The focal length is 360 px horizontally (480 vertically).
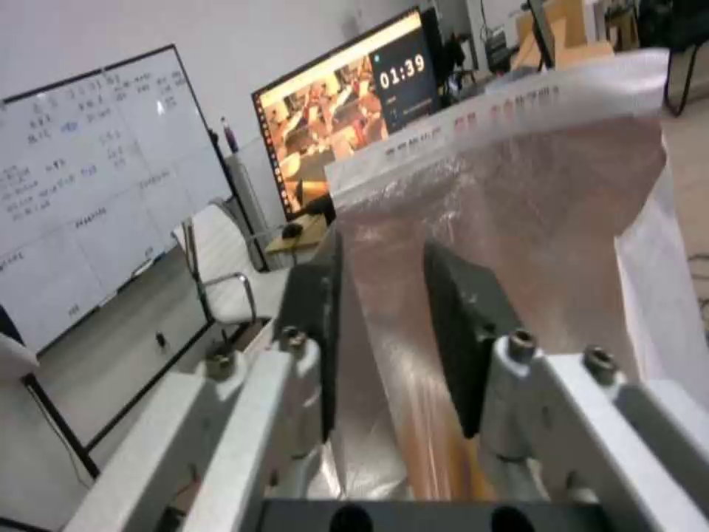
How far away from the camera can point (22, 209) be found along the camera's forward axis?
6.689 feet

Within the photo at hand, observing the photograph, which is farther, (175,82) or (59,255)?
(175,82)

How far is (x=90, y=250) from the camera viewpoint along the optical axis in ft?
7.522

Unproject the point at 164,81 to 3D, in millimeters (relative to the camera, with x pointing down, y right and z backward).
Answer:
(-1082, -1485, -2796)

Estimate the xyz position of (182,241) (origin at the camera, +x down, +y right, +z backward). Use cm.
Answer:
(-11.2, -107.4, -223.7)

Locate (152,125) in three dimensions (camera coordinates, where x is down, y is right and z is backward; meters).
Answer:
(-0.794, -1.524, -2.701)

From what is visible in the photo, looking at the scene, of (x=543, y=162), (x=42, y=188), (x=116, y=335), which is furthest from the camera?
(x=116, y=335)

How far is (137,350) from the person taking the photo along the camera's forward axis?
2.628 meters

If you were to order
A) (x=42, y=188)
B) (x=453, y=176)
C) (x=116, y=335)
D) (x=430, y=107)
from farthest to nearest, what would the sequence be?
(x=116, y=335)
(x=42, y=188)
(x=430, y=107)
(x=453, y=176)

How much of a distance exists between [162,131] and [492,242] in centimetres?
301.0

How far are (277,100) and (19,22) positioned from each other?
6.783 feet

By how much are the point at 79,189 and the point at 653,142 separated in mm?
2843

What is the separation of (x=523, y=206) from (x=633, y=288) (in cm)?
15.6

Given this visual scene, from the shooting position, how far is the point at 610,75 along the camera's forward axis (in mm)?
241

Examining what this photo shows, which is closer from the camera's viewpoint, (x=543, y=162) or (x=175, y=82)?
(x=543, y=162)

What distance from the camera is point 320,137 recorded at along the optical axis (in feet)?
4.299

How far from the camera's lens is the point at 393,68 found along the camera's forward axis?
1.243 m

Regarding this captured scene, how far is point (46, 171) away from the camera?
2.141 metres

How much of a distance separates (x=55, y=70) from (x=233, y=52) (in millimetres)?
1470

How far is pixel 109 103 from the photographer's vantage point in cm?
246.0

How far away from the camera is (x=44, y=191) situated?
2.124m

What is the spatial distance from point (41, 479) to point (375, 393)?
2.731 meters

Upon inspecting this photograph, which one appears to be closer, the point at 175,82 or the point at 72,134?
the point at 72,134
